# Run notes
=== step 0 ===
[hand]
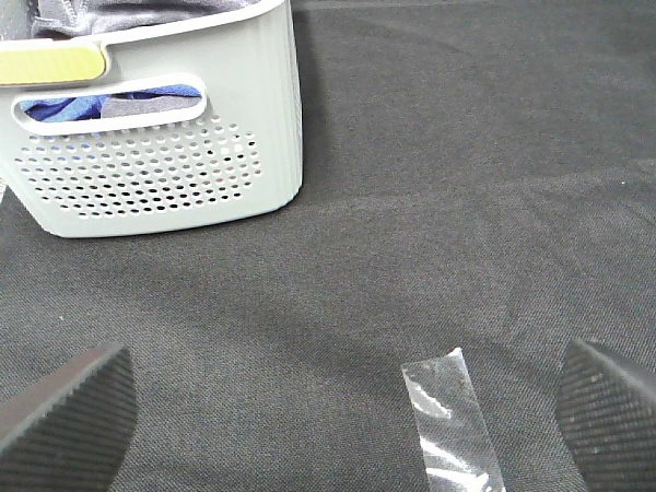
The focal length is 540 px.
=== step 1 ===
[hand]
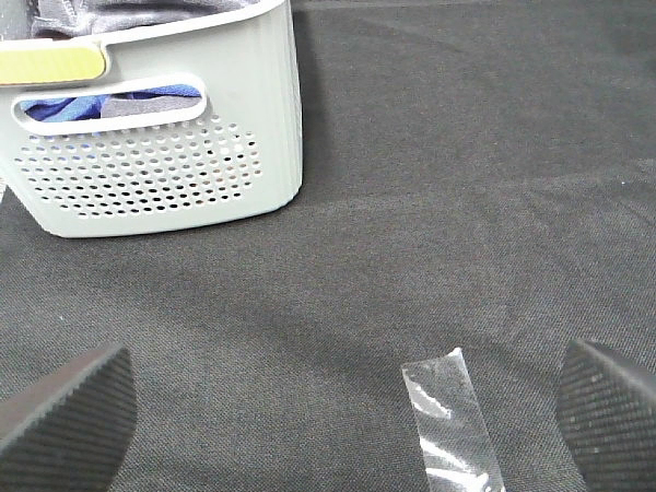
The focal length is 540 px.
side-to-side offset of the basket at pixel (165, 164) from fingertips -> Left 131 millimetres
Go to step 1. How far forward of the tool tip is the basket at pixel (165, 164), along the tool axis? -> Approx. 295 millimetres
